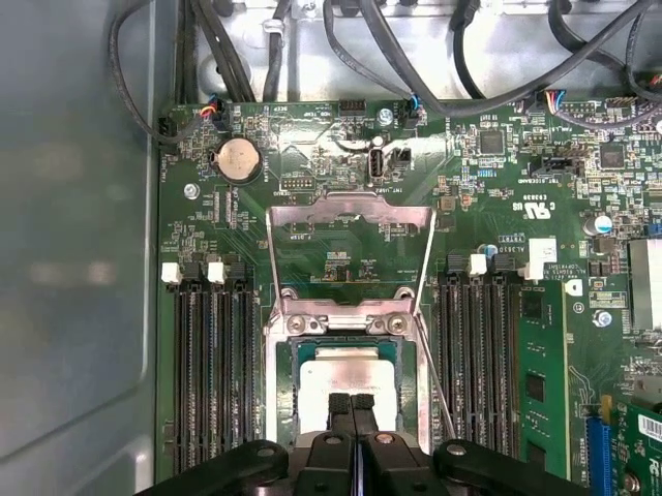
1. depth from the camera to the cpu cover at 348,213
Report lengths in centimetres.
19.3cm
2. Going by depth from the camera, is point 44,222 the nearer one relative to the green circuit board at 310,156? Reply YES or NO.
YES
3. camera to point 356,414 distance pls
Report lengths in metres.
0.142m
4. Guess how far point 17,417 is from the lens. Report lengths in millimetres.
113mm
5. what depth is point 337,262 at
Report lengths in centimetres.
19.6cm
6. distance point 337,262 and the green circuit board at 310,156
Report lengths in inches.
2.1in
